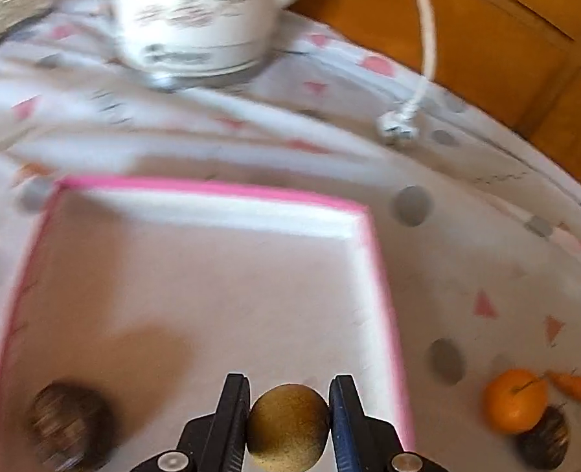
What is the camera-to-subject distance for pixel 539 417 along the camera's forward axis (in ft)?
0.618

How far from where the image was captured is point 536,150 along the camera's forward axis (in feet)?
1.254

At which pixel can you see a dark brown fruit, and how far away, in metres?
(72, 425), 0.133 metres

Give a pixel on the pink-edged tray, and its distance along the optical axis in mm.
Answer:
(377, 287), 209 mm

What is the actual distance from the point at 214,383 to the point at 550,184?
397mm

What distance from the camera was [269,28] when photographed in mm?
333

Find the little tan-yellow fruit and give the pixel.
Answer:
[289, 430]

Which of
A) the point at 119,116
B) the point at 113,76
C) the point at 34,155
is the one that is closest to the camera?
the point at 34,155

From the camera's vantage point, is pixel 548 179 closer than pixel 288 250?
No

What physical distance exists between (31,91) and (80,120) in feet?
0.256

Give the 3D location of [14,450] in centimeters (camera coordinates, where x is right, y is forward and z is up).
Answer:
(-13.1, 13.3, -9.7)

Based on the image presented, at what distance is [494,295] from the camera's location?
0.892ft

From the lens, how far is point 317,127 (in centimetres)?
29.5

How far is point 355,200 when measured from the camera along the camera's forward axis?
277mm

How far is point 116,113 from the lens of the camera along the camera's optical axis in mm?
281

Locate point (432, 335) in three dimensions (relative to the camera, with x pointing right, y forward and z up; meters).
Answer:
(0.090, 0.234, -0.061)

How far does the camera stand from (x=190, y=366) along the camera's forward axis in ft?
0.610

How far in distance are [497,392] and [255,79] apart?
12.89 inches

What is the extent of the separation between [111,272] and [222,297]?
0.212 feet

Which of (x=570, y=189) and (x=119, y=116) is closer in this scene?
(x=119, y=116)
